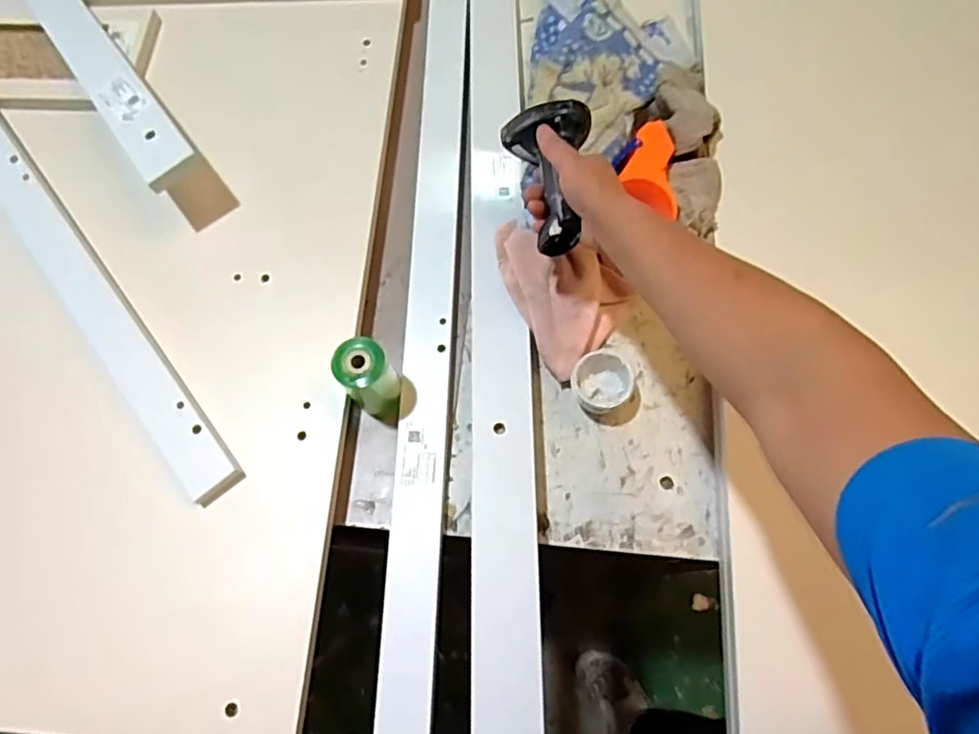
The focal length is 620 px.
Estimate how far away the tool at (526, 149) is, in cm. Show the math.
Edges: (527, 107), (575, 247)
Actual span across the line of sight ≈ 13.3 cm
Span in the image = √((575 - 527)² + (247 - 107)²) = 148 px
Distance from the camera = focal length · actual span / span in the image = 620 · 13.3 / 148 = 55.7 cm
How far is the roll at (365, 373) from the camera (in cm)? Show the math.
Edges: (337, 348), (396, 419)
Actual span across the line of sight ≈ 9.1 cm
Span in the image = √((396 - 337)² + (419 - 348)²) = 92 px
Distance from the camera = focal length · actual span / span in the image = 620 · 9.1 / 92 = 61.3 cm
